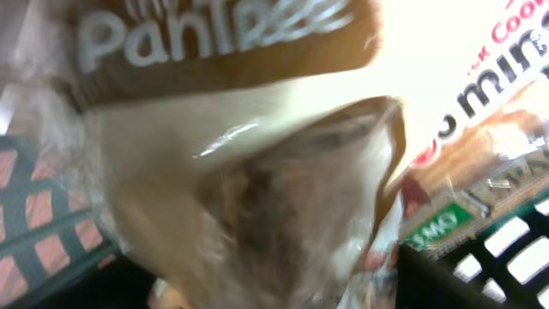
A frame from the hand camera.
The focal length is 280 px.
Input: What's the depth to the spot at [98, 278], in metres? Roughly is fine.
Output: 0.07
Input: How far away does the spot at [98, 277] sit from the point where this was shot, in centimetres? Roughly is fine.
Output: 7
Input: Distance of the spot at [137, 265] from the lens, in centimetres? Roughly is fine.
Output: 8
